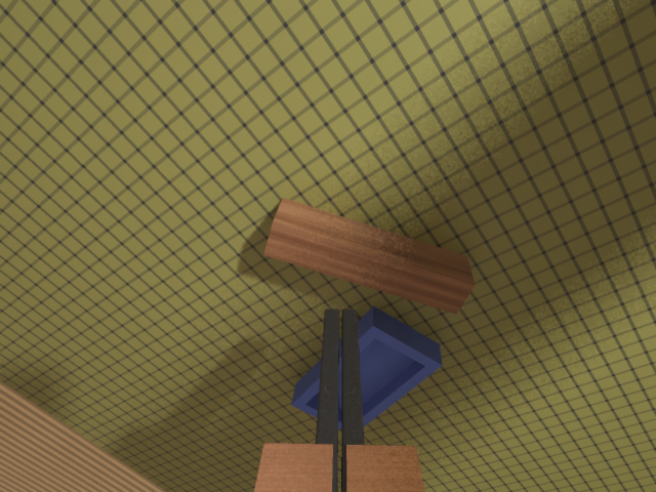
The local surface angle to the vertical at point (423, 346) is 0 degrees.
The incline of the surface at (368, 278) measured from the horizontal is 0 degrees.
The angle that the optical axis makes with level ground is 56 degrees.
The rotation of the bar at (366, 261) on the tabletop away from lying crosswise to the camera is 17 degrees.
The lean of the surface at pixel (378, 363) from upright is 90 degrees.
